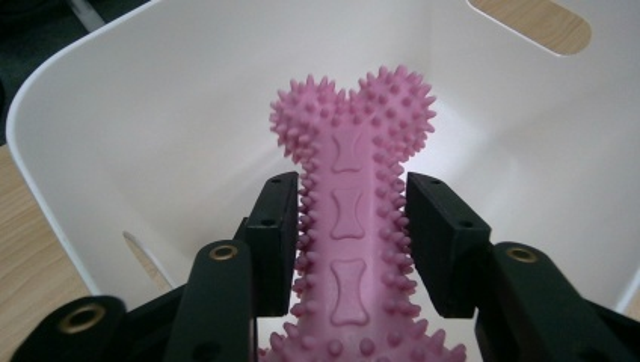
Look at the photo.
Would you say the spot at pixel (94, 79) is behind the spot at pixel (509, 189), depth-wise, from the camera's view? -> No
From where this photo was taken, how far away is the spot at pixel (391, 68) in cm? -> 28.9 cm
Tell me the distance between the camera and the spot at pixel (322, 35). Answer in cm. -> 21.6 cm
